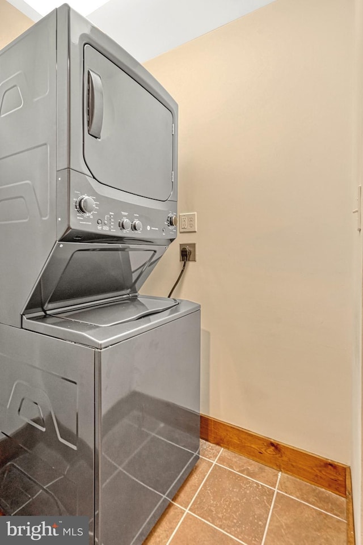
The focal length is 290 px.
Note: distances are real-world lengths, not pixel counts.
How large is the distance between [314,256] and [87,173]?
1097mm

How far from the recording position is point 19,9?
5.49 feet

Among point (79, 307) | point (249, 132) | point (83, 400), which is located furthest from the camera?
point (249, 132)

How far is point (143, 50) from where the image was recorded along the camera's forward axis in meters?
1.89

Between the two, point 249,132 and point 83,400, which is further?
point 249,132

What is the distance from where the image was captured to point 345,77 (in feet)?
4.35

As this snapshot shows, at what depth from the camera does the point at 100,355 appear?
87 centimetres

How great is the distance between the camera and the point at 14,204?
3.60 feet

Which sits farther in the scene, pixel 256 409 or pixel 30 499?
pixel 256 409

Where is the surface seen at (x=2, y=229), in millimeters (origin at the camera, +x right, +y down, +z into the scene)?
(-703, -169, 1139)

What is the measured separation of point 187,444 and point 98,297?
84cm

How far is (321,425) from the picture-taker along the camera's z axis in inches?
56.2

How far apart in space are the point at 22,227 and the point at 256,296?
116 centimetres

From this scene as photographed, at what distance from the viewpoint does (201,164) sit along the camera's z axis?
69.3 inches

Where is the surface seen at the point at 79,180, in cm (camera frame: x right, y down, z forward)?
(-33, -30, 94)

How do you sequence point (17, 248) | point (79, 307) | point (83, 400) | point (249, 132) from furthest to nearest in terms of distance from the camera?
point (249, 132)
point (79, 307)
point (17, 248)
point (83, 400)

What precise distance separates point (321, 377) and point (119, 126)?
146cm

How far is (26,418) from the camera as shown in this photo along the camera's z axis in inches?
42.7

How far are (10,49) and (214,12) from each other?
3.73 ft

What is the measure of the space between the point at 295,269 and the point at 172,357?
76 cm

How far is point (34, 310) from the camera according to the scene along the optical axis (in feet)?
3.67

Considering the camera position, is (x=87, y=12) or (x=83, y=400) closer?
(x=83, y=400)

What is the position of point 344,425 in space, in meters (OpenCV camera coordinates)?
(0.77, 0.73, 1.38)
